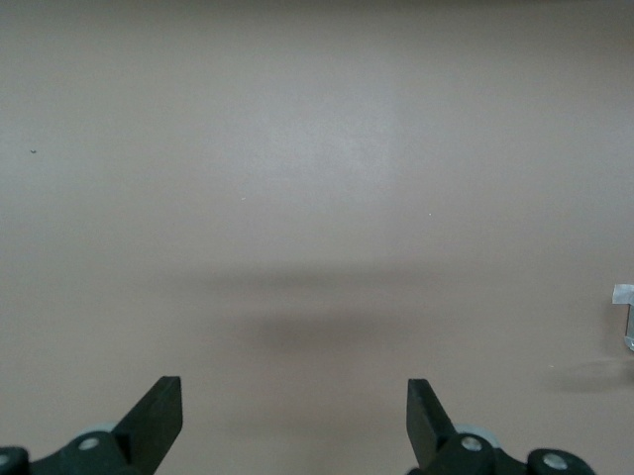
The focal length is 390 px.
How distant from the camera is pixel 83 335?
587mm

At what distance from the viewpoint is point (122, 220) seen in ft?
1.86

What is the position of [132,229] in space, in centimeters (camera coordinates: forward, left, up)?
(56.9, 28.0, 1.9)

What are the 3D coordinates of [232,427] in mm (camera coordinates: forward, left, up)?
(604, 139, -295)

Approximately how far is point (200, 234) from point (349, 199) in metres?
0.23

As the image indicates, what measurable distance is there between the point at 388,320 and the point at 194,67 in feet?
1.53

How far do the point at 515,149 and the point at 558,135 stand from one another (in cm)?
6.5

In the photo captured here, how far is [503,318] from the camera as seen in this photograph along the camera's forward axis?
585mm

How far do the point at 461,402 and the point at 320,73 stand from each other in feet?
1.78

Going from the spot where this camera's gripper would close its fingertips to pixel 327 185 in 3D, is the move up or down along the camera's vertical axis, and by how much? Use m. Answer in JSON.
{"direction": "up", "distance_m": 0.145}

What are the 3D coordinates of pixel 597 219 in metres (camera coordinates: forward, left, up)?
(0.568, -0.415, 0.034)

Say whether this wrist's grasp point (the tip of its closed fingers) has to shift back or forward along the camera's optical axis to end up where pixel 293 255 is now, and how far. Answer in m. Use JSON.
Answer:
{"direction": "forward", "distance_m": 0.410}

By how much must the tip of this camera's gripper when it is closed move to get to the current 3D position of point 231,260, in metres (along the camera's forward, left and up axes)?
(0.410, 0.122, 0.034)

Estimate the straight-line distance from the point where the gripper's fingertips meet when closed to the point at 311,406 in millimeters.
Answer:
477

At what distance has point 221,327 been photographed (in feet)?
1.92

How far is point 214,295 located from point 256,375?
14.1 centimetres

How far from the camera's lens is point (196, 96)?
54.8cm

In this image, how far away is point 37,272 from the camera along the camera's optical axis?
1.890 ft

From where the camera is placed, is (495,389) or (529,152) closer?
(529,152)

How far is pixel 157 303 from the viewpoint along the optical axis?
0.58m

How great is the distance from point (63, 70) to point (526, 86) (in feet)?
2.18

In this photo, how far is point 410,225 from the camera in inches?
22.41

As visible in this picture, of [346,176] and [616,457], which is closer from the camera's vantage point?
[346,176]

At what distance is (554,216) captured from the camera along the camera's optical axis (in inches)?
22.36

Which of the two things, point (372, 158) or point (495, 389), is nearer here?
point (372, 158)
